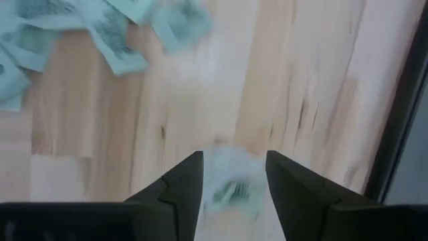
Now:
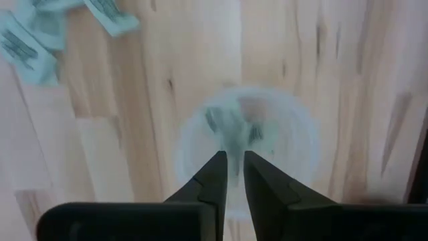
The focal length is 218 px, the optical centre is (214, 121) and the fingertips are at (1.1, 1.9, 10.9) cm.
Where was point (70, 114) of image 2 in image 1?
[24, 148]
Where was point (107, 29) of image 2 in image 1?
[110, 64]
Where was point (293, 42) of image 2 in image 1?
[283, 111]
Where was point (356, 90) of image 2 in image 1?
[321, 160]
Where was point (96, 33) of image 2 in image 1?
[92, 63]
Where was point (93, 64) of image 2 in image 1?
[77, 96]
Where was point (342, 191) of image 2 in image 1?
out of view
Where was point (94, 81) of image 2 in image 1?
[73, 114]
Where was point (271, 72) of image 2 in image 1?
[260, 133]
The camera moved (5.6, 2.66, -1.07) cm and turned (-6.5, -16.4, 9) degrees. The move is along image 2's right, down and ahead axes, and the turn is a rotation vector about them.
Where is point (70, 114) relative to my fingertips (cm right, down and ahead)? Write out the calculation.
In image 1: (24, 148)
Lens distortion: small
Corrected for the turn = (24, 148) rotated by (6.5, 16.4, -9) degrees = (119, 140)
Parallax in x = 119 - 70 = 49 px
Pixels from centre = 119 - 214 = -95 px
Depth = (focal length * move right - pixels from centre * move ahead) / parallax = (218 * 5.6 - (-95) * (-1.07)) / 49 = (1220.8 - 101.65) / 49 = 1119.15 / 49 = 22.8 cm
Right of the camera ≈ -15.2 cm
Down from the camera ≈ -0.8 cm
From the fingertips = (right, down, depth) - fingertips = (-15.2, -0.8, 22.8) - (1.1, 1.9, 10.9) = (-16.3, -2.7, 11.9) cm
Between the fingers? no
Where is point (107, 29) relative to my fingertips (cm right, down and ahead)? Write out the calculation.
In image 1: (110, 64)
Lens distortion: small
Corrected for the turn = (110, 64) rotated by (6.5, 16.4, -9) degrees = (168, 55)
Parallax in x = 168 - 107 = 61 px
Pixels from centre = 168 - 214 = -46 px
Depth = (focal length * move right - pixels from centre * move ahead) / parallax = (218 * 5.6 - (-46) * (-1.07)) / 61 = (1220.8 - 49.22) / 61 = 1171.58 / 61 = 19.2 cm
Right of the camera ≈ -9.6 cm
Down from the camera ≈ -8.2 cm
From the fingertips = (right, down, depth) - fingertips = (-9.6, -8.2, 19.2) - (1.1, 1.9, 10.9) = (-10.7, -10.1, 8.3) cm
Between the fingers? no
